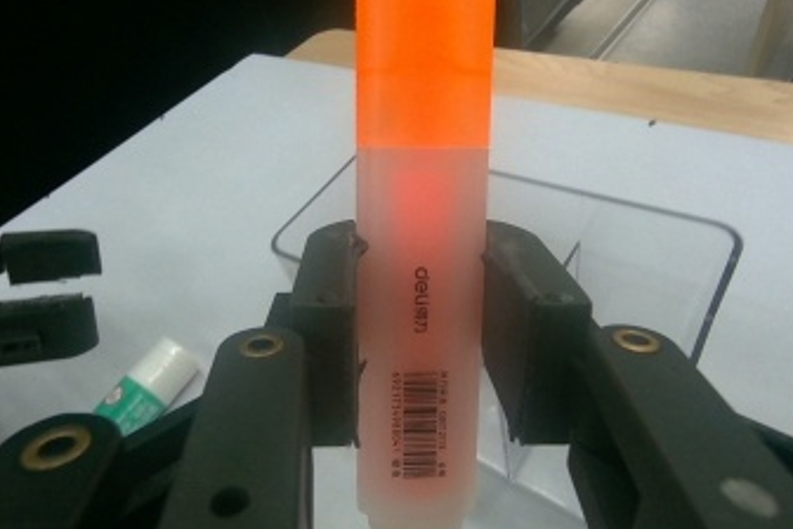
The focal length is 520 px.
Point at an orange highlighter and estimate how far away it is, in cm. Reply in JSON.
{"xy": [426, 24], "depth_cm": 7.6}
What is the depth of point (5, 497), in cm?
4.9
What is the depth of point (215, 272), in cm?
32.2
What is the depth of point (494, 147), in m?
0.349
